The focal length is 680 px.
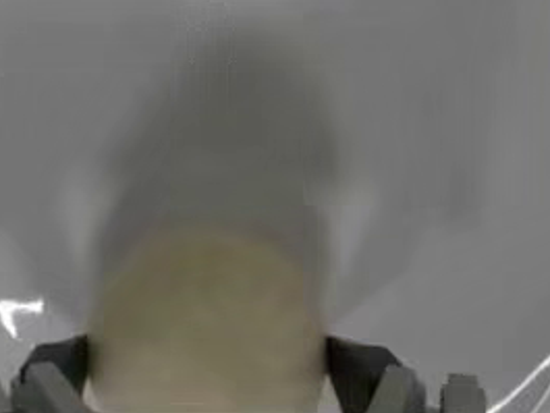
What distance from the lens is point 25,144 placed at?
226mm

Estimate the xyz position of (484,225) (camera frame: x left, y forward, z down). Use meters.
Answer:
(-0.074, 0.257, 0.007)

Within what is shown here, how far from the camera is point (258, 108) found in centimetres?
24.0

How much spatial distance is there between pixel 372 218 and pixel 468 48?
6.8 cm

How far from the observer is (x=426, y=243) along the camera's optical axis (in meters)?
0.26

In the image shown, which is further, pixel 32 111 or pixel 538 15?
pixel 538 15

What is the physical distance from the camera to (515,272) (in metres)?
0.26

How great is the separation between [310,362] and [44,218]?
0.10 m

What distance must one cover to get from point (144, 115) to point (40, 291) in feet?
0.24

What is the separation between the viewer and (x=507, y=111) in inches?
10.00

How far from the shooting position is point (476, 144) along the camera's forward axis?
0.833 ft

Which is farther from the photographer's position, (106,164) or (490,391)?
(490,391)

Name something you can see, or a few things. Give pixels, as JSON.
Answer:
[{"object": "baozi", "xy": [202, 304]}]

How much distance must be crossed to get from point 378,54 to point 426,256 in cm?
7.4

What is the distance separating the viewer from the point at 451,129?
252 millimetres

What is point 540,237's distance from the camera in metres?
0.26

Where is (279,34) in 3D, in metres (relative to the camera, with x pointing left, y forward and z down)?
(-0.001, 0.238, -0.060)
